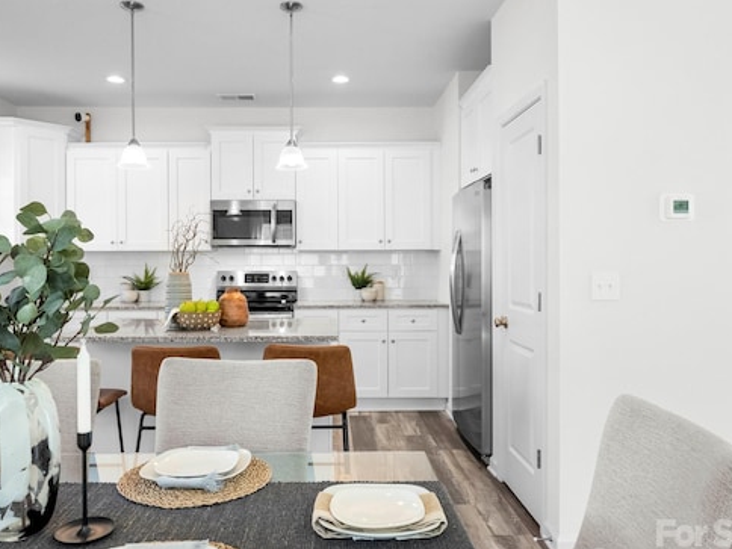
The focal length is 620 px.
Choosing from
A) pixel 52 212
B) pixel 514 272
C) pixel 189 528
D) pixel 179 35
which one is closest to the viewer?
pixel 189 528

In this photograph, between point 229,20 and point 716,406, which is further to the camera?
point 229,20

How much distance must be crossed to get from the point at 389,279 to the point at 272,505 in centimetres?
458

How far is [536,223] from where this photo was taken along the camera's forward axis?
9.41ft

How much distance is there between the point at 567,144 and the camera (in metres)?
2.56

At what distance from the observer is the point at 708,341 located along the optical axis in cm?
261

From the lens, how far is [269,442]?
5.67 ft

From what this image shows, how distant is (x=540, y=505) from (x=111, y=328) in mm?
2283

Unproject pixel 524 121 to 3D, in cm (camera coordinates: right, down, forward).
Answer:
(75, -73, 302)

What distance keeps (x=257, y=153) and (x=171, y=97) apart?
0.88m

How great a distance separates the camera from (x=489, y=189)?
3.66 metres

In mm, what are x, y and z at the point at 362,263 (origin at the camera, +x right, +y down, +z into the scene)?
(-40, -97, 5737)

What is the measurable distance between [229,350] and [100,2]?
2.06m

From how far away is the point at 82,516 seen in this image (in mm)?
1057

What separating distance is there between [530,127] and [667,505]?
218 centimetres

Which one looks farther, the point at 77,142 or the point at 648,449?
the point at 77,142

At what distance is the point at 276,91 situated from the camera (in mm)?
5156

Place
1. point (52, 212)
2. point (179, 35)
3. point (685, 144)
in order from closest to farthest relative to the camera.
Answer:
point (685, 144) → point (179, 35) → point (52, 212)

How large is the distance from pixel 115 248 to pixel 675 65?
442 centimetres

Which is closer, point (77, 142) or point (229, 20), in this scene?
point (229, 20)

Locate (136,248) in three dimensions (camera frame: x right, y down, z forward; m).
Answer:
(-2.02, -0.23, 5.35)

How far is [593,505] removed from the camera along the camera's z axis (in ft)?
4.20

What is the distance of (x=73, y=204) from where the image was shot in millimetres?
5295
